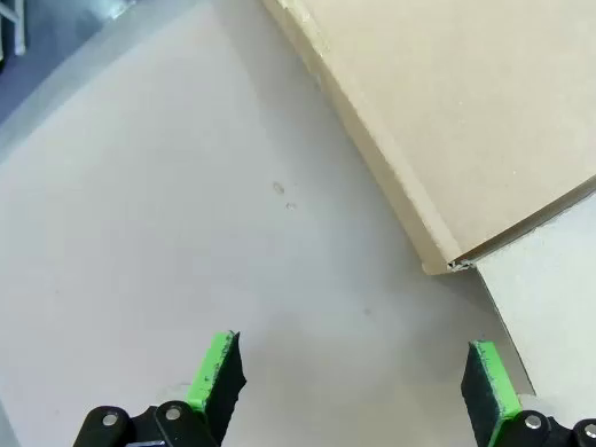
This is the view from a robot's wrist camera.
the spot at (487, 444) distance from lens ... 98 mm
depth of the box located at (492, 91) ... 133 mm
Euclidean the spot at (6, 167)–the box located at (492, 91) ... 386 mm
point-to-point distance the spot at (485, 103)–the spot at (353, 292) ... 137 mm
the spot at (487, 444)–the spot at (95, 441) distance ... 104 mm
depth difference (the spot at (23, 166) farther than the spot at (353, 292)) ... 76 mm
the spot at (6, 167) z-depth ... 318 mm
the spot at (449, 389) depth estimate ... 216 mm
